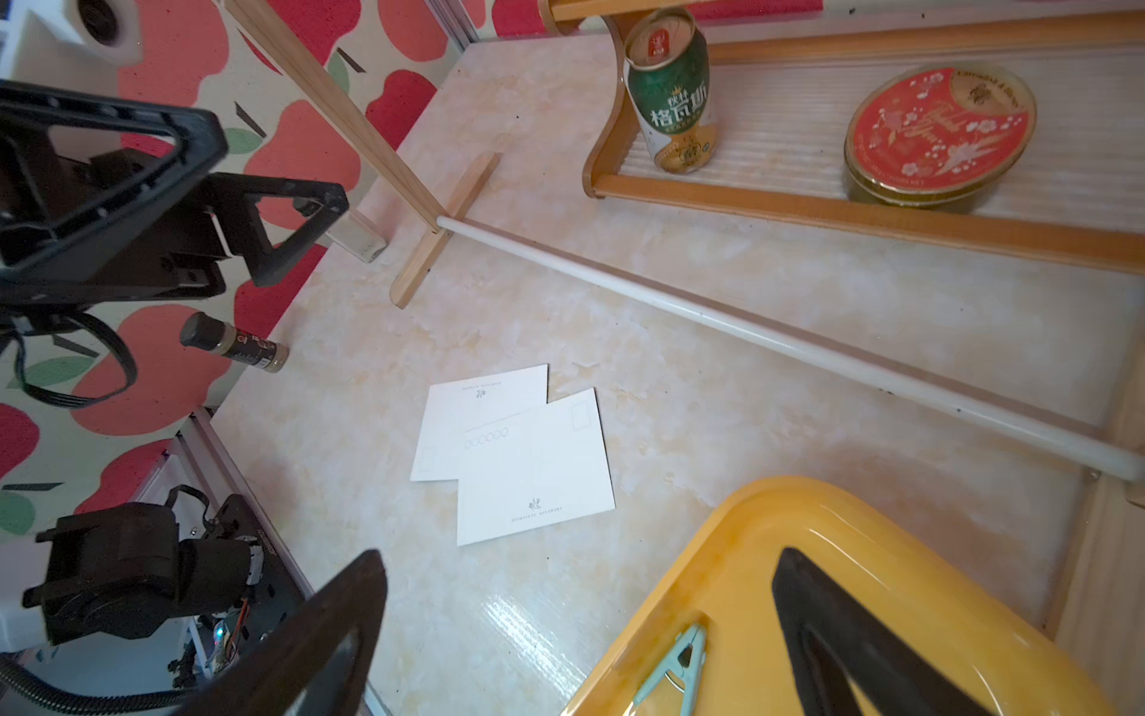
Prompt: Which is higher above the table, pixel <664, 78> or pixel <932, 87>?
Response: Pixel <664, 78>

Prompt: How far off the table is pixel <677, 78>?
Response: 10.8 cm

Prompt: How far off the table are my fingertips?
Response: 21.2 cm

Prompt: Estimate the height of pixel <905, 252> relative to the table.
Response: 0.0 cm

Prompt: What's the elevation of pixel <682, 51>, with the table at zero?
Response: 12.1 cm

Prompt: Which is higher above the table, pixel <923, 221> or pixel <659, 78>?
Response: Pixel <659, 78>

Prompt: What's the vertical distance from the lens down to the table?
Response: 31.1 cm

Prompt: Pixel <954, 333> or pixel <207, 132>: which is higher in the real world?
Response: Pixel <207, 132>

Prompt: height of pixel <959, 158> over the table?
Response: 4.2 cm

